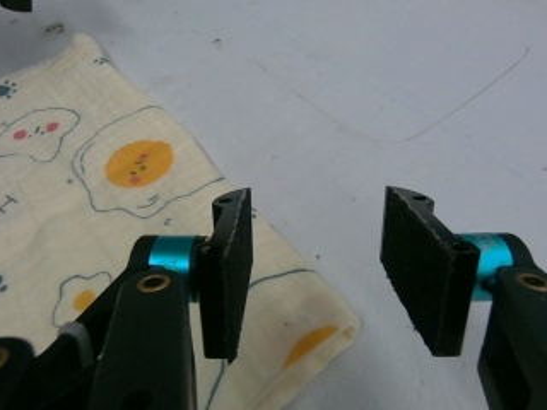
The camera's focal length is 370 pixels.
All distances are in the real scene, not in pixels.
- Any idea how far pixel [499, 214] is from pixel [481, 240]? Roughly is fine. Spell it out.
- four inches
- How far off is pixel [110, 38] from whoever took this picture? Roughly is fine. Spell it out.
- twelve inches
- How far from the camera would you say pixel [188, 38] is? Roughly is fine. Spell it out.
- eleven inches
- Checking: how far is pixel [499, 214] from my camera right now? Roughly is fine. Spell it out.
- six inches
